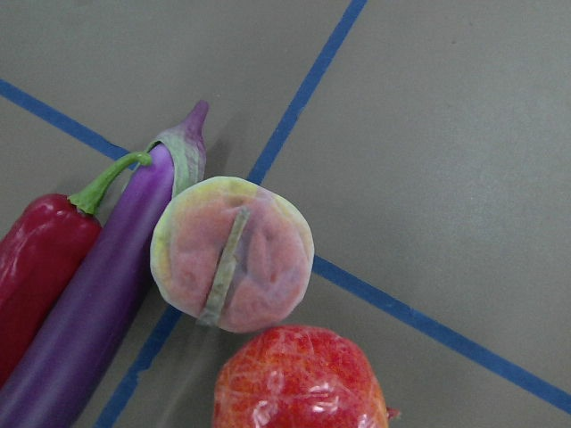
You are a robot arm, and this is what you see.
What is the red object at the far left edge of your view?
A red pepper
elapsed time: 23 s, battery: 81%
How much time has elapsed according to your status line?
23 s
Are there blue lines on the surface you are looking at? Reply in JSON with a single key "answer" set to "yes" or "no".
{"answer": "yes"}
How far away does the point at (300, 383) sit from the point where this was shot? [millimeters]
173 millimeters
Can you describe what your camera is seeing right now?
A red pepper, a long purple eggplant, a round pinkish object with a pale strip across it and a shiny red round object lie on a grey surface marked with crossing blue lines.
